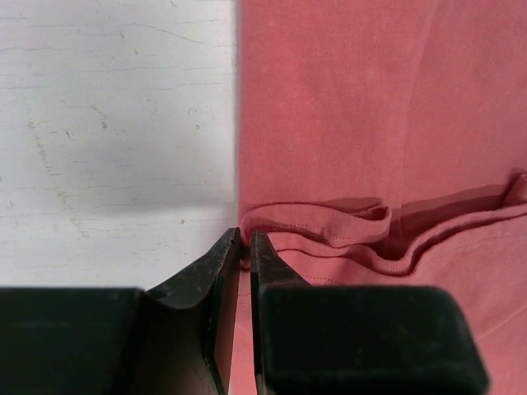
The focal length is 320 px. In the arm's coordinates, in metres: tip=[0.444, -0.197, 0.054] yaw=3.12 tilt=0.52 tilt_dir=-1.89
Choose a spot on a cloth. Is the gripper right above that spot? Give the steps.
Cloth: pixel (383, 109)
Where the gripper would land: (239, 211)
Offset right in the picture ≈ 0.069 m
Offset up in the picture ≈ 0.054 m
Picture right, in the arm's axes = (cos(yaw), sin(yaw)) = (cos(3.12), sin(3.12)) = (-1.000, 0.022)
Picture up, in the arm's axes = (-sin(yaw), cos(yaw)) = (-0.022, -1.000)
Move = offset right × picture right + offset up × picture up = 0.069 × (-1.000, 0.022) + 0.054 × (-0.022, -1.000) = (-0.070, -0.052) m
Target = tip + move = (0.444, -0.197) + (-0.070, -0.052) = (0.374, -0.249) m
Distance to move = √((-0.070)² + (-0.052)²) = 0.087 m
Lined up (within 0.02 m)? 0.087 ≥ 0.02, so no
